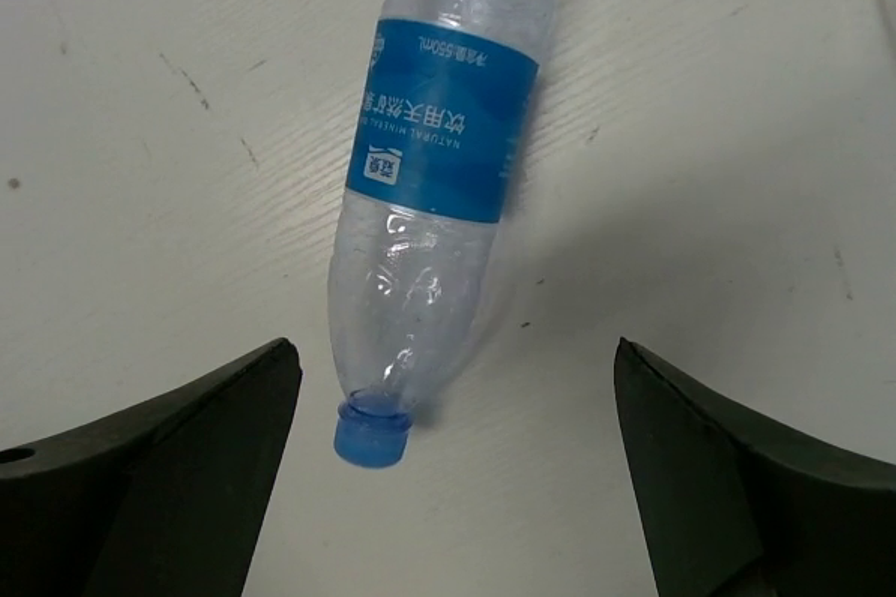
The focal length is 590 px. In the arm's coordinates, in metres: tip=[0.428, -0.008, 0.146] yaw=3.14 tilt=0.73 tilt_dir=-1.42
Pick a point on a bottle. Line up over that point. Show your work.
Bottle: at (461, 41)
Going straight down, the gripper lands at: (504, 279)
Gap right in the image ≈ -0.009 m
Gap up in the image ≈ 0.091 m
Image right, in the arm's axes = (cos(yaw), sin(yaw)) = (cos(3.14), sin(3.14)) = (-1.000, 0.002)
Image up, in the arm's axes = (-sin(yaw), cos(yaw)) = (-0.002, -1.000)
Move = gap right · image right + gap up · image up = -0.009 · (-1.000, 0.002) + 0.091 · (-0.002, -1.000) = (0.009, -0.091) m
Goal = tip + move = (0.428, -0.008) + (0.009, -0.091) = (0.437, -0.099) m
Distance to move = √(0.009² + (-0.091)²) = 0.091 m
Already lined up (within 0.02 m)? 0.091 ≥ 0.02, so no
